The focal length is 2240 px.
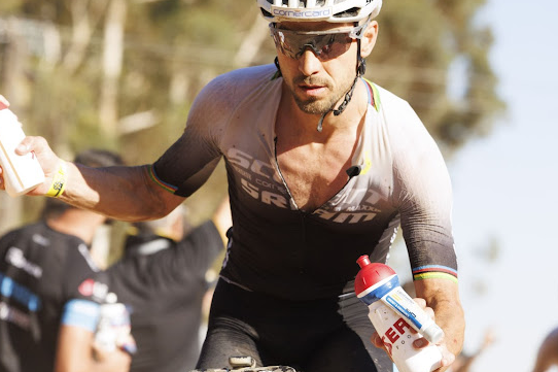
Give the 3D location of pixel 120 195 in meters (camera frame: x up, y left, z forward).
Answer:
(-0.04, 0.67, 9.56)

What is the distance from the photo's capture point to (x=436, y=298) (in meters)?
8.26

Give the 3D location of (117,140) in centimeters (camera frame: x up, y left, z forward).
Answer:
(128, 455, 6334)

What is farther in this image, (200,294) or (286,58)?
(200,294)

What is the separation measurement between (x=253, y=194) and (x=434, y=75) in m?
65.3

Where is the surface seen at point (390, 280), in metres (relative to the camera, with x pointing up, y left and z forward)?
(-0.31, -0.37, 7.38)

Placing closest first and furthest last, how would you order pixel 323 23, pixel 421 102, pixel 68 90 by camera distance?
pixel 323 23
pixel 68 90
pixel 421 102

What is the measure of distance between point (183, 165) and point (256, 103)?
0.52 metres

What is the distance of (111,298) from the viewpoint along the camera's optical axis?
48.6 feet

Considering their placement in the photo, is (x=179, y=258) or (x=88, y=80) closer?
(x=179, y=258)

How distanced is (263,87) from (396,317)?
6.58 feet

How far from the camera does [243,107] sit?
9119mm

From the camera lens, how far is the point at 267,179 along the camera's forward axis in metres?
8.94

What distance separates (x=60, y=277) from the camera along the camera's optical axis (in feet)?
46.9

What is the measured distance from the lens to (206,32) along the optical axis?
65077 millimetres

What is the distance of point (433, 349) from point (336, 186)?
4.87ft

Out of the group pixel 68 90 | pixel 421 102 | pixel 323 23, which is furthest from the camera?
pixel 421 102

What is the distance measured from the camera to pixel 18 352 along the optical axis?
14.6 metres

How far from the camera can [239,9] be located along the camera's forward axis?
233 ft

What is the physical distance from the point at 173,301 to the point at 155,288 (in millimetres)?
195

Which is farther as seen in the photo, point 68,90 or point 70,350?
point 68,90

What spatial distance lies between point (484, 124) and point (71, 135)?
23.3 m

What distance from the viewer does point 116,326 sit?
1487 cm
